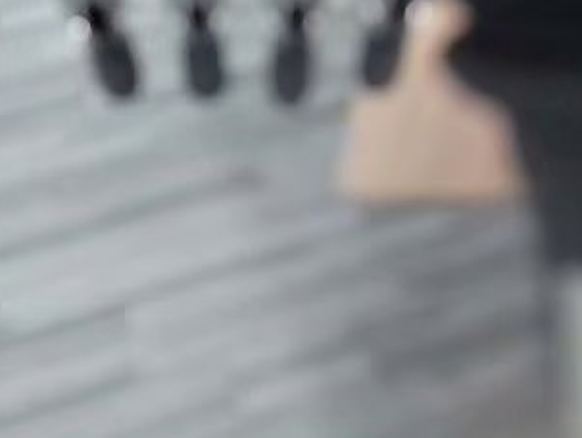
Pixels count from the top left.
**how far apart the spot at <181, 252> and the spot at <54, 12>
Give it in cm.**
44.4

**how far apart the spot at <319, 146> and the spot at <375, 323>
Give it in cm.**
24.4

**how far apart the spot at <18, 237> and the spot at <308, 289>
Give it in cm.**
32.3

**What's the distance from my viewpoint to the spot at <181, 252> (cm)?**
65.0

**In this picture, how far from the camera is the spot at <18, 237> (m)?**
0.648

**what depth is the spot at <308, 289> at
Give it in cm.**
63.3

